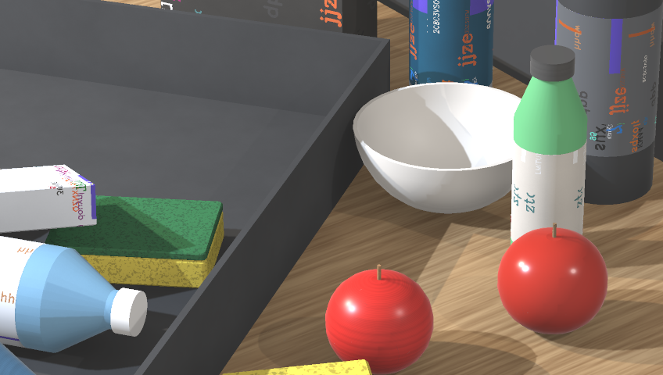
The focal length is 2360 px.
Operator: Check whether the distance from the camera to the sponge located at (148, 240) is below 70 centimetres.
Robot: no
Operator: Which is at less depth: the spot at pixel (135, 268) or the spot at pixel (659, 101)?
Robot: the spot at pixel (135, 268)
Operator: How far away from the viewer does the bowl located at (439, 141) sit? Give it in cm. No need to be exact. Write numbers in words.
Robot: one hundred seventy-eight centimetres
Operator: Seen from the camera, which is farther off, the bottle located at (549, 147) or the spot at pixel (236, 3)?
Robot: the spot at pixel (236, 3)
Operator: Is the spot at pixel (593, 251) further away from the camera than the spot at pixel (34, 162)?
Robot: no
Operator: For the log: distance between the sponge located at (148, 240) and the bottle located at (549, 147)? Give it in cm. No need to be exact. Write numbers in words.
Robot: twenty-eight centimetres
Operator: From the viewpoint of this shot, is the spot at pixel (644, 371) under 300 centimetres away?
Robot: yes
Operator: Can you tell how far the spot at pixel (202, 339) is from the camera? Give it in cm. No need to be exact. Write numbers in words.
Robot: one hundred fifty centimetres
